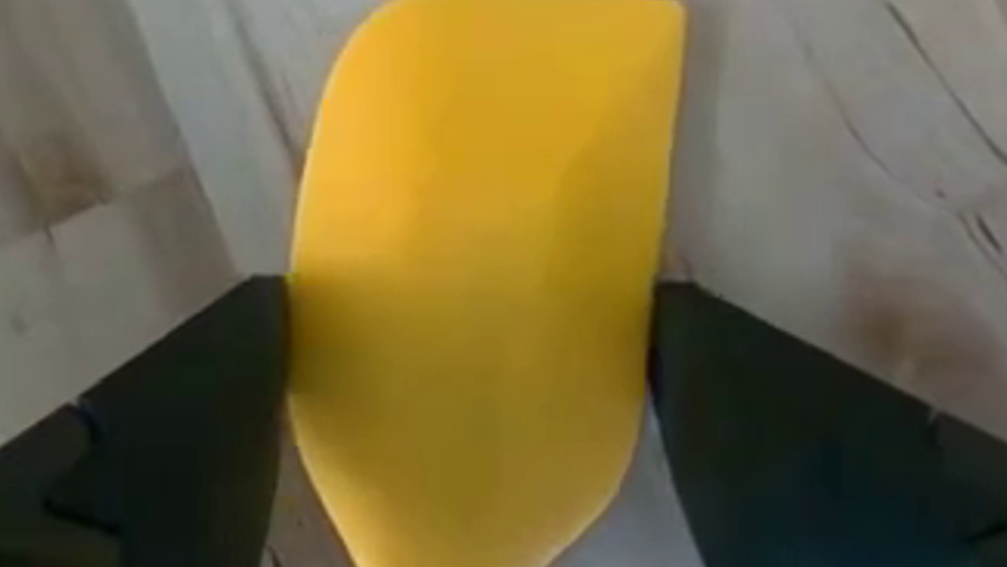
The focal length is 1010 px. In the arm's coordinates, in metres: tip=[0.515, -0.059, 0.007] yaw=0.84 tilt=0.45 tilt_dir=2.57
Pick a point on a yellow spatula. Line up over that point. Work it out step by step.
Yellow spatula: pixel (488, 271)
Spot straight below the gripper: (472, 345)
Gap right in the picture ~ 0.002 m
Gap up in the picture ~ 0.008 m
Picture right, in the arm's axes = (cos(yaw), sin(yaw)) = (cos(0.84), sin(0.84)) = (0.667, 0.745)
Picture up, in the arm's axes = (-sin(yaw), cos(yaw)) = (-0.745, 0.667)
Move = gap right * picture right + gap up * picture up = 0.002 * (0.667, 0.745) + 0.008 * (-0.745, 0.667) = (-0.005, 0.007) m
New position = tip + move = (0.515, -0.059) + (-0.005, 0.007) = (0.510, -0.052) m
Length of the move = sqrt((-0.005)**2 + 0.007**2) = 0.009 m
Already lined up (within 0.02 m)? 0.009 < 0.02, so yes
